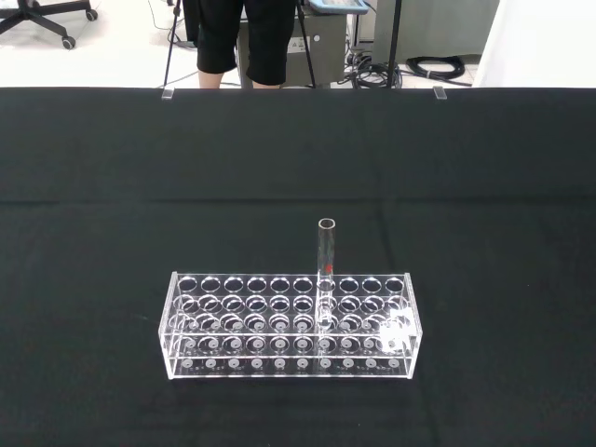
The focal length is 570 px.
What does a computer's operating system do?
It manages the computer's hardware and lets other programs run on it.
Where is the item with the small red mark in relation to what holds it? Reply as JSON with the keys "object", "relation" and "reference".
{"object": "clear test tube", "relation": "in", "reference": "clear rack"}
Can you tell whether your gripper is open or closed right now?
No, my gripper isn't visible in this view, so I can't tell whether it is open or closed.
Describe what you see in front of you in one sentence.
A clear, multi-hole rack holding a single transparent tube sits on a black cloth-like surface, with a person's legs, a wheeled chair base and some cables in the background.
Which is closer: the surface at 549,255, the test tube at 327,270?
the test tube at 327,270
